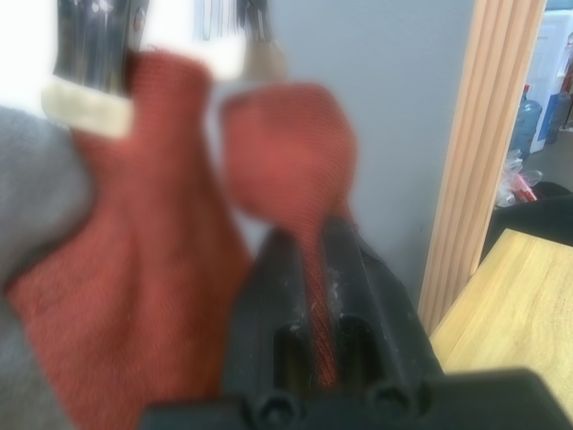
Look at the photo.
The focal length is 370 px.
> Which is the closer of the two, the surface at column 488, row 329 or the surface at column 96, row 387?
The surface at column 96, row 387.
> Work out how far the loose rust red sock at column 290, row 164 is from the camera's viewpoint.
0.094 m.
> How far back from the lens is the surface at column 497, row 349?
0.287 m.
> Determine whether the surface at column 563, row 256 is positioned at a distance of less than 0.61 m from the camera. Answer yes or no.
Yes.
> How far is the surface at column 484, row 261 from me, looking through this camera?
0.380 m.
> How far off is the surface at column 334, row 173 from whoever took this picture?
0.098 m.
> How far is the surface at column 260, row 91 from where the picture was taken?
0.102 m.
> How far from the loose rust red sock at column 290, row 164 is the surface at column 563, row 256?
0.395 m.
